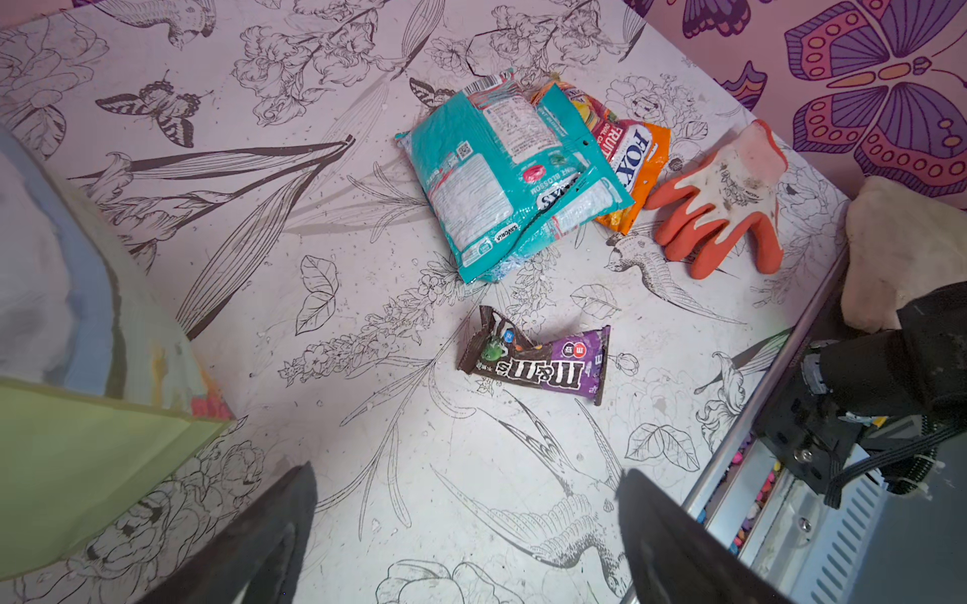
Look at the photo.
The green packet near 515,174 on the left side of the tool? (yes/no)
No.

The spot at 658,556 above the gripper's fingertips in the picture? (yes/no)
No.

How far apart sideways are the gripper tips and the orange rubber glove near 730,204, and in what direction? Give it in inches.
Right 11.5 inches.

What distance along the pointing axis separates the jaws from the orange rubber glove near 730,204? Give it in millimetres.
~301 millimetres.

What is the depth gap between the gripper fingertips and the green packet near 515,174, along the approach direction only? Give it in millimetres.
~225 millimetres.

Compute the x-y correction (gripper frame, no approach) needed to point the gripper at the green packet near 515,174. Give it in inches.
Right 1.8 inches; up 1.8 inches.

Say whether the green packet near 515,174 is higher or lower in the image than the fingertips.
Higher.

